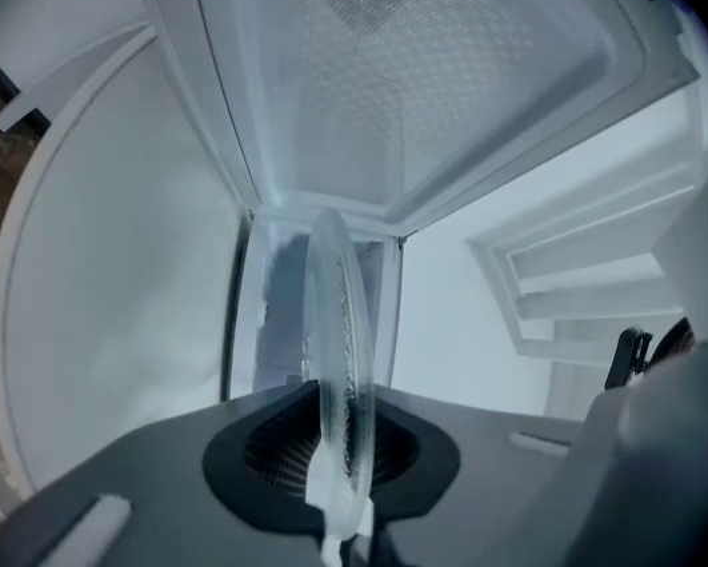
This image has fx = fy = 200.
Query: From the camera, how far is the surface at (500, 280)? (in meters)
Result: 0.914
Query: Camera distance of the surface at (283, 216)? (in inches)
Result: 10.0
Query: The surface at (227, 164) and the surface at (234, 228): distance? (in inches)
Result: 4.4
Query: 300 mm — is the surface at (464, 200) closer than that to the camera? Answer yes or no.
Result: Yes
